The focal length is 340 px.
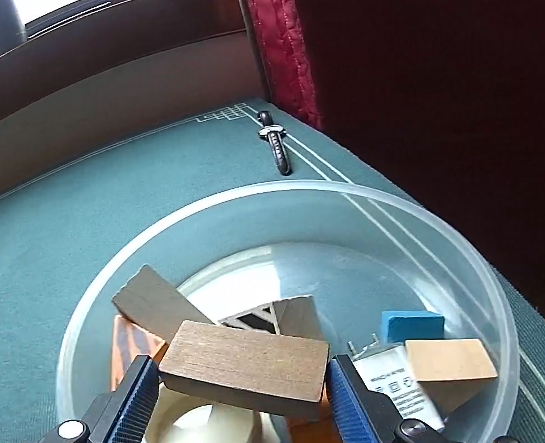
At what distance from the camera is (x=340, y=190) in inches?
9.21

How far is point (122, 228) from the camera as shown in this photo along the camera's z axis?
29.8 centimetres

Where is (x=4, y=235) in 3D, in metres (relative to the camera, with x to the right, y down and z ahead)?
(-0.340, 0.005, 0.343)

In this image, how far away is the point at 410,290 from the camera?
19.4cm

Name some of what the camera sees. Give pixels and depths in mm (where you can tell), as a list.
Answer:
- white adapter (399, 386): 121 mm
- flat brown wooden block (243, 366): 111 mm
- blue block (410, 324): 153 mm
- clear plastic bowl (455, 236)

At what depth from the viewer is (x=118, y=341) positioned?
5.99 inches

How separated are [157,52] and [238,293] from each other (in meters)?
0.506

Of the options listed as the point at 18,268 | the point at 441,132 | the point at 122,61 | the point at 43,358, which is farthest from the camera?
the point at 122,61

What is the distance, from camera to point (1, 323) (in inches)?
8.46

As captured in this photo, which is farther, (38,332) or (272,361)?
(38,332)

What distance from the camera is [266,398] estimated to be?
4.03 inches

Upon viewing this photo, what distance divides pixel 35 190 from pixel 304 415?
514 mm

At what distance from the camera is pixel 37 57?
452mm

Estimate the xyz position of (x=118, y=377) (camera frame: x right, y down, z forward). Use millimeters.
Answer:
(-70, 70, 134)

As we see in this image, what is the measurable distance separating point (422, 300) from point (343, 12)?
1.111ft

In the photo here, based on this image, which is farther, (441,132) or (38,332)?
(441,132)

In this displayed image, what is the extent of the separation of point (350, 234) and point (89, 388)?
189mm

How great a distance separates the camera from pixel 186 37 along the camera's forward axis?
53.7 centimetres
